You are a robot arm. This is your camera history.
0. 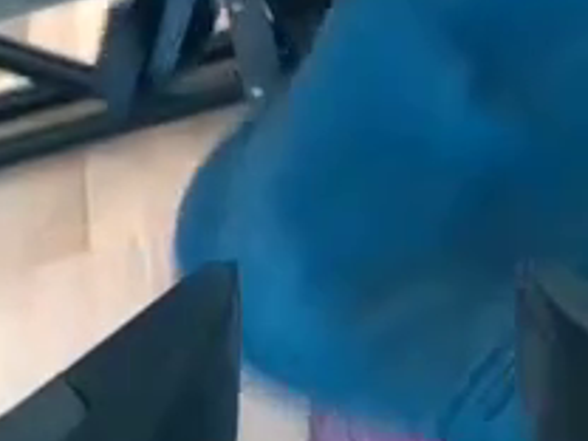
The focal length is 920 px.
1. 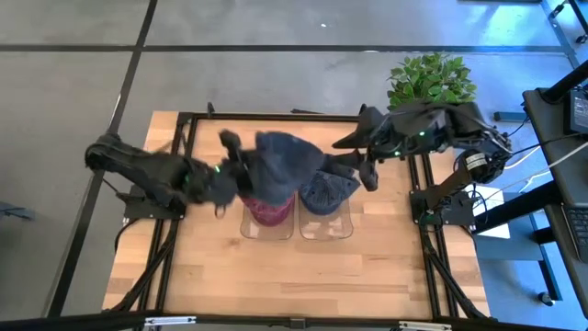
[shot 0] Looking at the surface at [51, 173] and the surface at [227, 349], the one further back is the surface at [51, 173].
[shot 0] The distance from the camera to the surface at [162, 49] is 0.325 metres.
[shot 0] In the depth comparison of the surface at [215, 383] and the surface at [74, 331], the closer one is the surface at [215, 383].
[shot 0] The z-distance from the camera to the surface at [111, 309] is 0.688 metres.
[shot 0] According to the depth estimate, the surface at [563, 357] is 0.092 metres from the camera.
